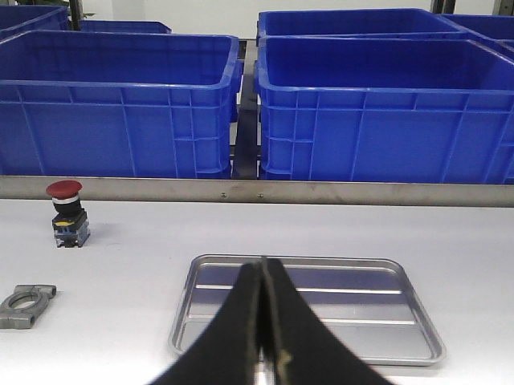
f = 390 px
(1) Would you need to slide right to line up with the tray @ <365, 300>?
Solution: yes
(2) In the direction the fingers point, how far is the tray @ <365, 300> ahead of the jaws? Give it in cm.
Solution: 22.9cm
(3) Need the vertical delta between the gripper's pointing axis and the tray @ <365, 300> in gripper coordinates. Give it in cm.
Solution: down 17.7cm
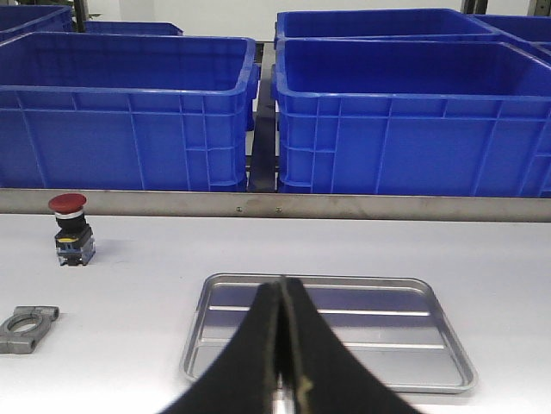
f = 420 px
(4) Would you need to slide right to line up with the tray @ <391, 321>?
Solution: yes
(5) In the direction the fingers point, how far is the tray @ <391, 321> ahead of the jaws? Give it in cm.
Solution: 23.0cm
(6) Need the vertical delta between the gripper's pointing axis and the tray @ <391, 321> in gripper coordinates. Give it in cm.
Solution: down 17.6cm
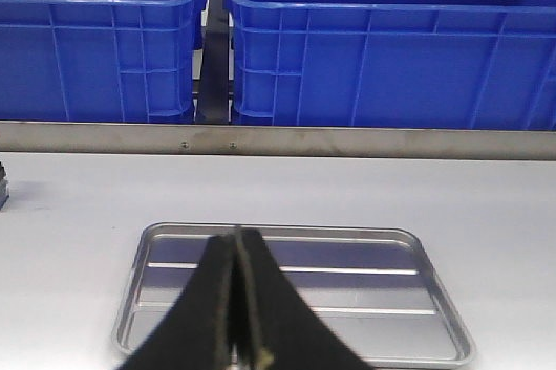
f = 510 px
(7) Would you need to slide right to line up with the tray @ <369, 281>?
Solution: yes
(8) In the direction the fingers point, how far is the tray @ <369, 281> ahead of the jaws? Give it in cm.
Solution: 22.9cm
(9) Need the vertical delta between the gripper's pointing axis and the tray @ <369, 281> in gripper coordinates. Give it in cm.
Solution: down 17.5cm
